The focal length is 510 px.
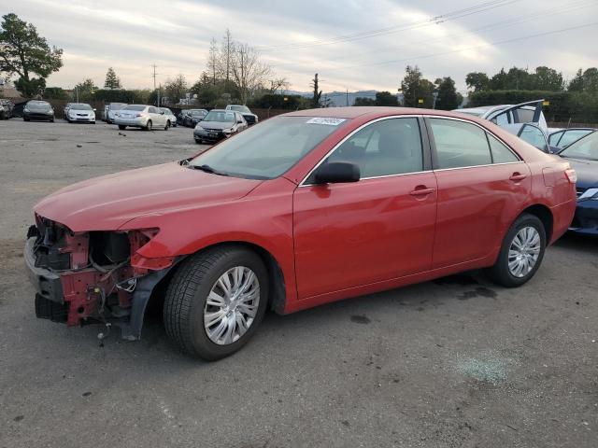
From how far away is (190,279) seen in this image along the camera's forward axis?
9.84 feet

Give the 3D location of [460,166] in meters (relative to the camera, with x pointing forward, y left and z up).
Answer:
(4.25, -1.35, 0.48)

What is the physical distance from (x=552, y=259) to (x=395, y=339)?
123 inches

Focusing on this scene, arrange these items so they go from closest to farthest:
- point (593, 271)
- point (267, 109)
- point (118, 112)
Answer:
point (593, 271) → point (118, 112) → point (267, 109)

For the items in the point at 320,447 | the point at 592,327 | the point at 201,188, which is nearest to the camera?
the point at 320,447

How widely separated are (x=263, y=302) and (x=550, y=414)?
1805 mm

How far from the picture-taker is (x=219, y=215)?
3066 millimetres

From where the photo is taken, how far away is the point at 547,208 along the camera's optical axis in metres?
4.84

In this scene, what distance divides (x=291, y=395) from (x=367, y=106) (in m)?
2.66

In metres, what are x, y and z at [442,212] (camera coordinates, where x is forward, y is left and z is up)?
(4.02, -1.14, 0.09)

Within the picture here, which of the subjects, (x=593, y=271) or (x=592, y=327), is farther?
(x=593, y=271)

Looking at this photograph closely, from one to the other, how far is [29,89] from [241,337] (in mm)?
73141

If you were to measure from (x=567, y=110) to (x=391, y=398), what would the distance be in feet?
156

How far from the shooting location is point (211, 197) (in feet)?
10.4

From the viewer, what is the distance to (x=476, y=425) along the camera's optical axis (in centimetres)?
268

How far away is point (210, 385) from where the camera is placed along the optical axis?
298cm

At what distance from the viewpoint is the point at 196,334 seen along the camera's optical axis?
3.04 meters

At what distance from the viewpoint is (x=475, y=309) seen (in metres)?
4.25

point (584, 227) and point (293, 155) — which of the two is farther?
point (584, 227)

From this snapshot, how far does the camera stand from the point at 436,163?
4.11 meters

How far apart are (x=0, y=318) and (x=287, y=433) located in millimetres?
2437

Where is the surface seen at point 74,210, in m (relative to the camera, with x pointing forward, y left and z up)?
(3.12, 1.38, 0.08)
